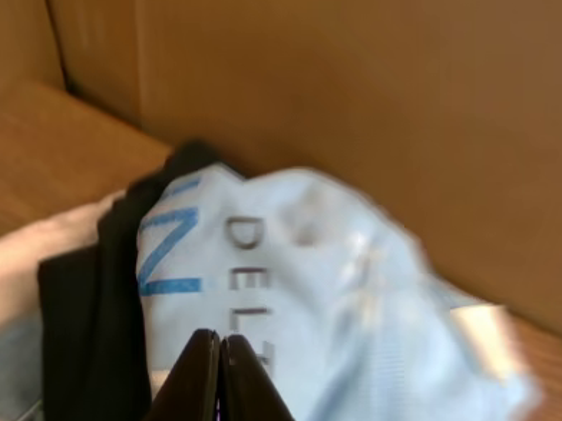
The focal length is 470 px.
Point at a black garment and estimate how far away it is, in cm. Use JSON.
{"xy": [95, 352], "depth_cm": 21.6}
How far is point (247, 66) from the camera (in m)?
0.311
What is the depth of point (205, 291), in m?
0.192
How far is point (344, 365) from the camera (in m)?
0.184
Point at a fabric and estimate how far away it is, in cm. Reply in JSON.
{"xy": [280, 264], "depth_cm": 19.4}
